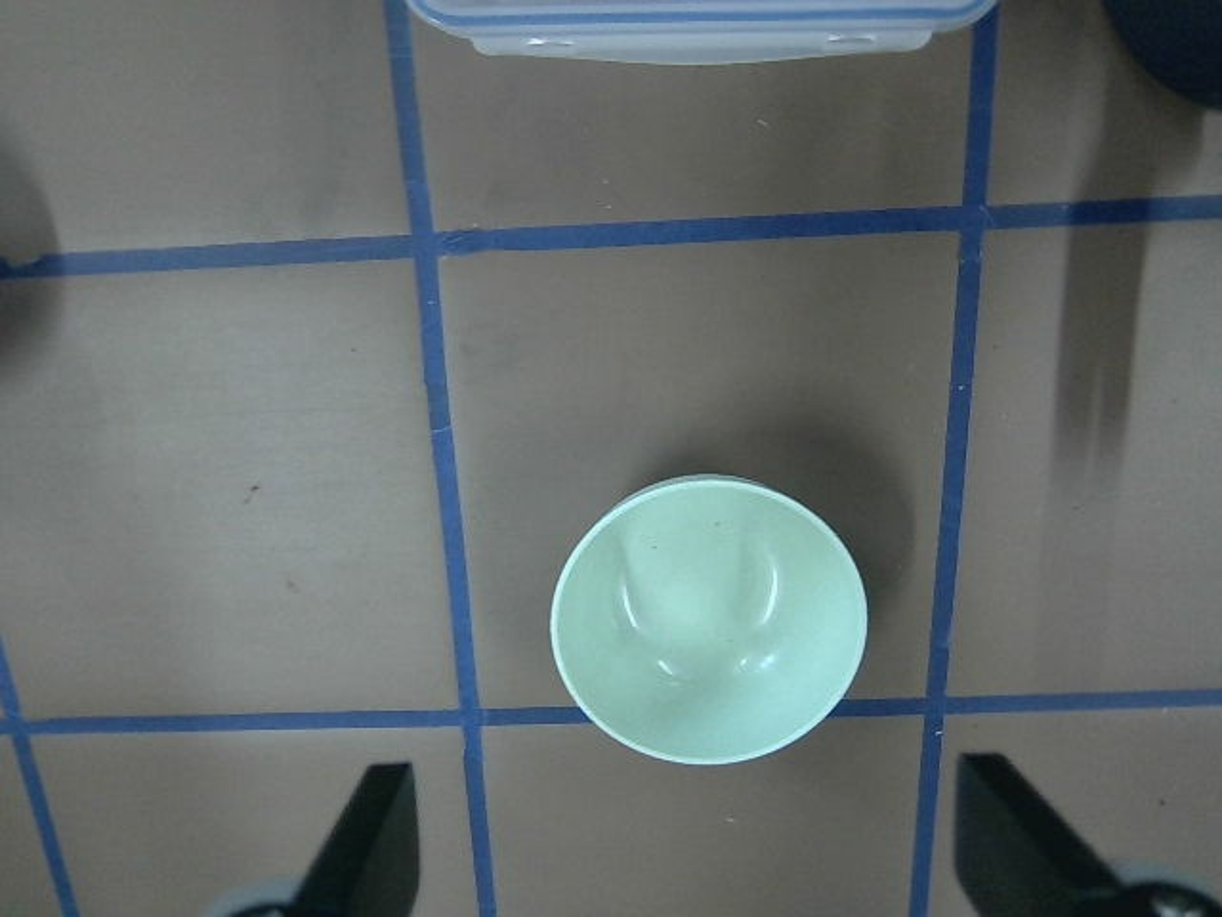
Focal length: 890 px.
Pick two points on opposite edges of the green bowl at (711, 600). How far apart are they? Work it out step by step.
Real size ≈ 13.3 cm
Opposite edges: (552, 619), (865, 619)
Size in the image = 865 - 552 = 313 px
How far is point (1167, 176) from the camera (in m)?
0.370
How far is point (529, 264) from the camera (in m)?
0.390
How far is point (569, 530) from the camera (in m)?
0.429
